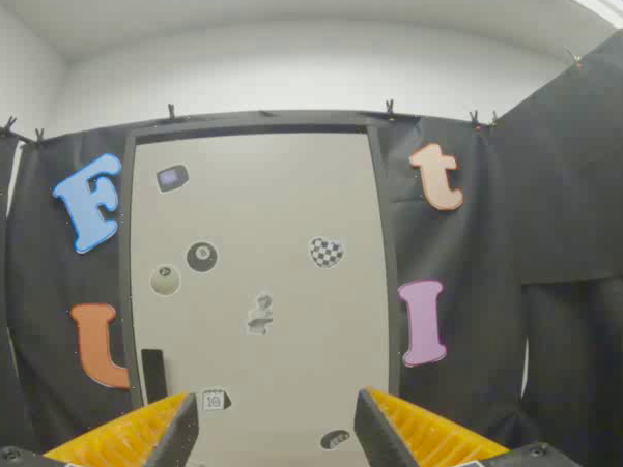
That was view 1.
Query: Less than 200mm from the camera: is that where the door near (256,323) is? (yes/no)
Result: no
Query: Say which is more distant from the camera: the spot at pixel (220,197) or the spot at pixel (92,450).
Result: Farther: the spot at pixel (220,197)
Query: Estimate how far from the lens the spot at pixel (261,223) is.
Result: 397mm or so.
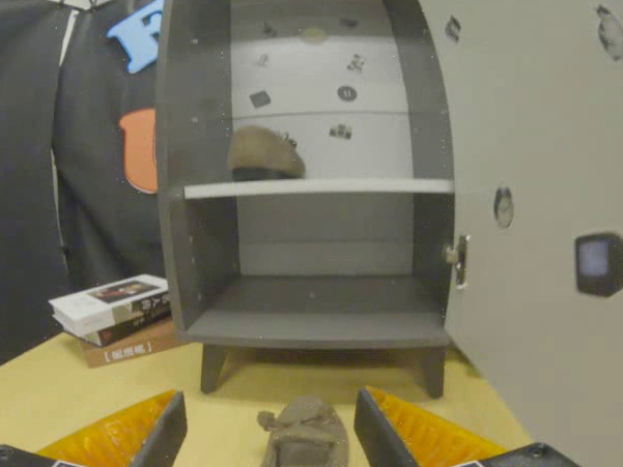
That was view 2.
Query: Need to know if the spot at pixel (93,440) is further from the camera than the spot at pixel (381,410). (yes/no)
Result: no
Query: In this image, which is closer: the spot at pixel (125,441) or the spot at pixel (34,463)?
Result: The closer one is the spot at pixel (34,463).
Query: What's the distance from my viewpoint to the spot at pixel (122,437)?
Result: 81mm.
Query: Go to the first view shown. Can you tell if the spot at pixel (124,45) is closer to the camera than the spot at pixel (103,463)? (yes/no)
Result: no
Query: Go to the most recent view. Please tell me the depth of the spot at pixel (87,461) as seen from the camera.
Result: 59mm.
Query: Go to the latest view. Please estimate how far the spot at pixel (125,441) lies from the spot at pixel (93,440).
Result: Close to 12mm.
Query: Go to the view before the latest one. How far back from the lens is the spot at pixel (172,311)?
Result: I'd say 364mm.
